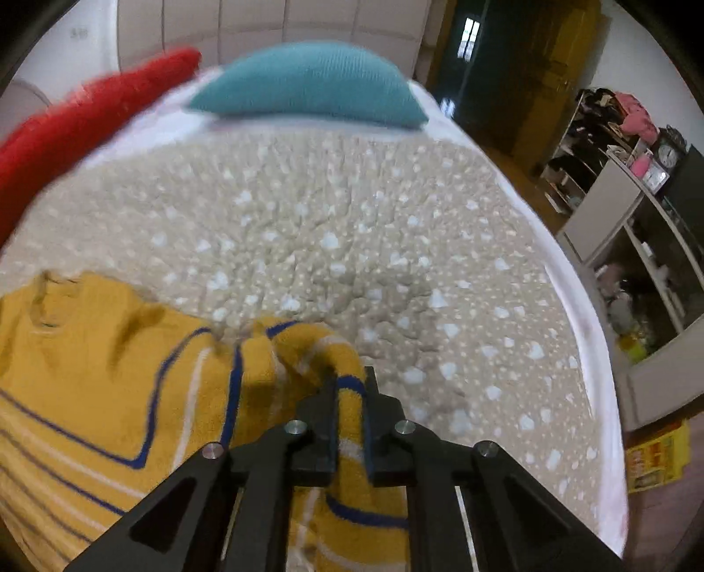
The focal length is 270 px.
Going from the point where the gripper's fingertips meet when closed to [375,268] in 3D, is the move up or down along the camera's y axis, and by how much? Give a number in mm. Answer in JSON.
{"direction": "up", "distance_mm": 64}

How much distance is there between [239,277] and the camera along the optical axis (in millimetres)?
200

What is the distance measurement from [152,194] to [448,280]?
1.100 ft

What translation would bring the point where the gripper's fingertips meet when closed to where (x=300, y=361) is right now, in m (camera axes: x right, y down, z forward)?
(-0.026, -0.005, 0.009)

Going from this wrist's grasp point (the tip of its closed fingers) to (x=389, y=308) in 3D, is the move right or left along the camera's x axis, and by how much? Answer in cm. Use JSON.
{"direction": "right", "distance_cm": 3.0}

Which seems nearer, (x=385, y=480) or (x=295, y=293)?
(x=385, y=480)

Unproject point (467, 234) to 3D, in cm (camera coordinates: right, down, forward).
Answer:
(12.6, -7.1, 25.8)

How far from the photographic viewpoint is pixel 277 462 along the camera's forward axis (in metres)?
0.062

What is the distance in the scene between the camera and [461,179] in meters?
0.318

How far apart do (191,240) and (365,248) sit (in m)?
0.159

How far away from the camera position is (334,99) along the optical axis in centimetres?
34.9

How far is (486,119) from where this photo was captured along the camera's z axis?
2008 millimetres

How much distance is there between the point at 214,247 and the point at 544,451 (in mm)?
323

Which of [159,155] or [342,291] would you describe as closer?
[342,291]

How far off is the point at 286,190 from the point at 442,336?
0.204m

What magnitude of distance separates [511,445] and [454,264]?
16.4 cm

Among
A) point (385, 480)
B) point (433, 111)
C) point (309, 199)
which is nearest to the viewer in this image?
point (385, 480)

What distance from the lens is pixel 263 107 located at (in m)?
0.353

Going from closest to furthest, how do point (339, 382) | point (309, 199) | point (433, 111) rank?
point (339, 382) < point (309, 199) < point (433, 111)

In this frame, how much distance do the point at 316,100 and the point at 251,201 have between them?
256 mm

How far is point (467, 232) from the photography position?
261 millimetres

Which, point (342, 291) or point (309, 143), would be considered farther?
point (309, 143)

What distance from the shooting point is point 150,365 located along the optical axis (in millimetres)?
138

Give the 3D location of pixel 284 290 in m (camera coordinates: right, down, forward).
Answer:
(-0.048, -0.009, 0.199)

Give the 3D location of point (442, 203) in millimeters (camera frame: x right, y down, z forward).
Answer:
(109, -112, 282)

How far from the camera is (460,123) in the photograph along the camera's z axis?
2.084 meters

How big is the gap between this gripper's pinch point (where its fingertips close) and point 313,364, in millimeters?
19
